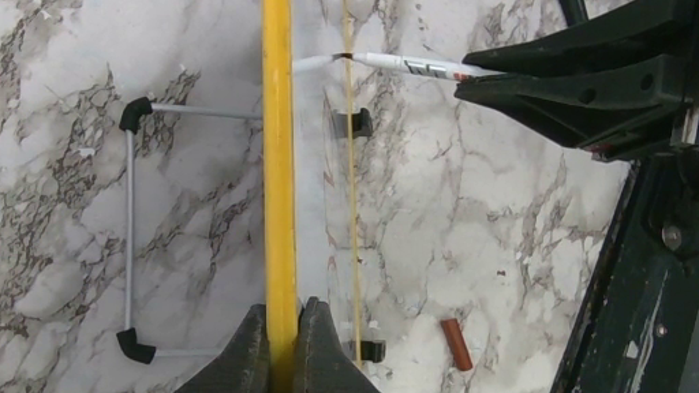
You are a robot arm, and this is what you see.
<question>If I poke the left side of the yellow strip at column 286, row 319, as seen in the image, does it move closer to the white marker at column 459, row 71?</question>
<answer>yes</answer>
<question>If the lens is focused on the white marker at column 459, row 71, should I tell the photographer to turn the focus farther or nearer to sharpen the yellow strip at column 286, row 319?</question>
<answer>nearer</answer>
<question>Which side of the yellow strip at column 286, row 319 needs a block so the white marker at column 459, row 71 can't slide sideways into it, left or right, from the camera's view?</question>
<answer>right</answer>
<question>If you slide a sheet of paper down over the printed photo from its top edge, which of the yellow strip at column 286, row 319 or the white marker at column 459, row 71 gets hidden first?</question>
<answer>the white marker</answer>
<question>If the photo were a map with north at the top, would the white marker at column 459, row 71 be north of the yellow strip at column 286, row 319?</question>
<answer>yes</answer>
